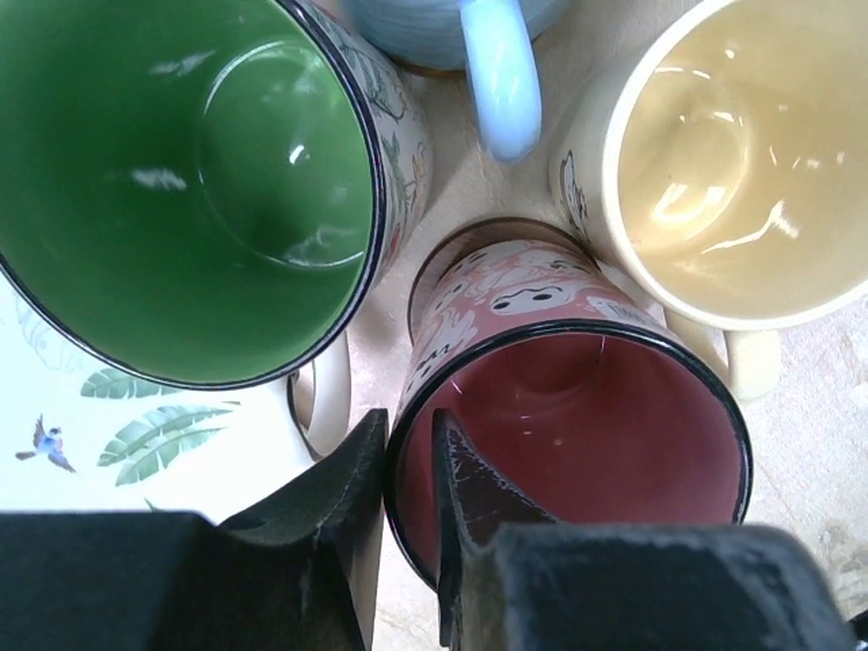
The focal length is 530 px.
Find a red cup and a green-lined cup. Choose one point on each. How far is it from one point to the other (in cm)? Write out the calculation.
Red cup: pixel (571, 389), depth ≈ 20.9 cm
Green-lined cup: pixel (214, 162), depth ≈ 21.5 cm
Gap in the image plane ≈ 17.2 cm
Depth gap = 21.5 − 20.9 = 0.6 cm
Straight-line distance = √(gap in the image plane² + depth gap²) = √(17.2² + 0.6²) = 17.2 cm
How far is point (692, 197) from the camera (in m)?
0.215
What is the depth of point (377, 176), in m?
0.112
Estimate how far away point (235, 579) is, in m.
0.042
